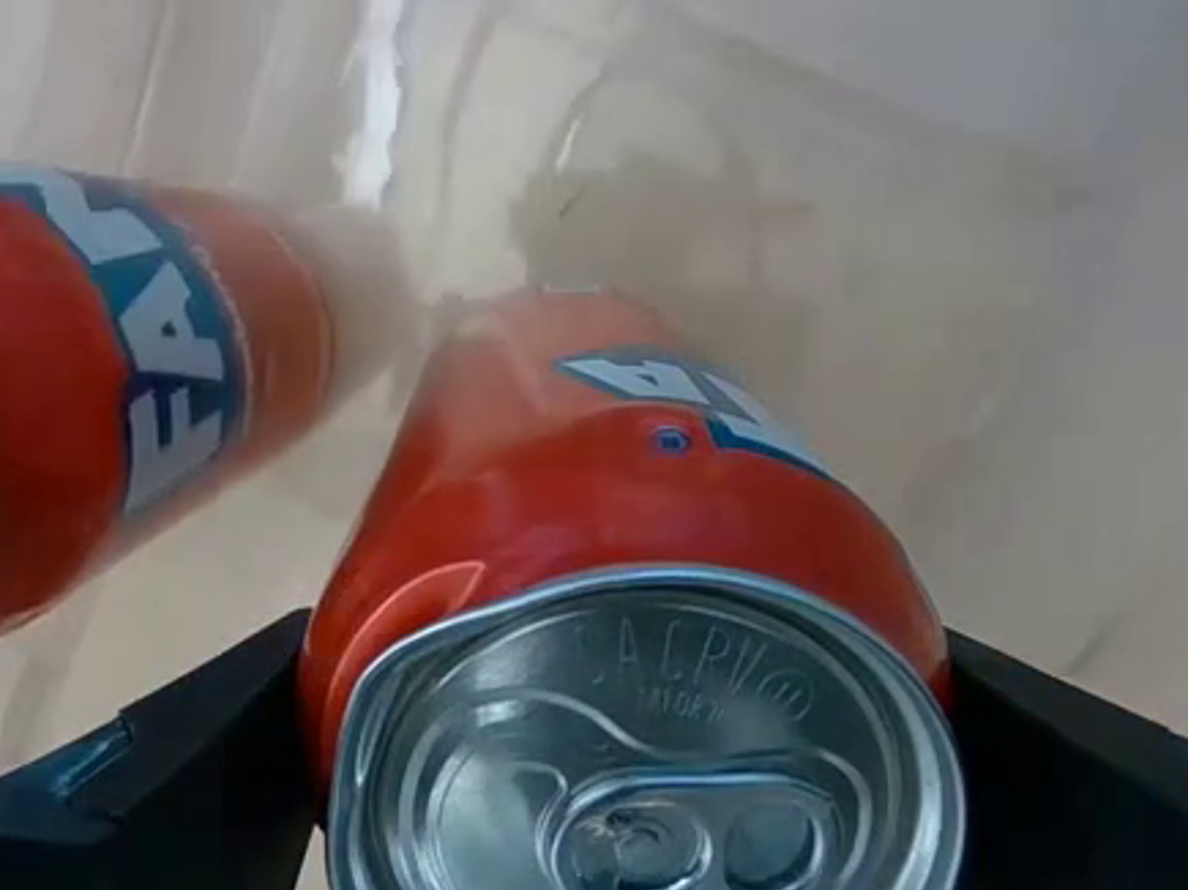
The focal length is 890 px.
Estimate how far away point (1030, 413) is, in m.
0.21
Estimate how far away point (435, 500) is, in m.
0.09
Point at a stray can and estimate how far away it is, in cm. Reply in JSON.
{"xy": [626, 681], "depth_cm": 7.4}
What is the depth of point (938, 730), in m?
0.07
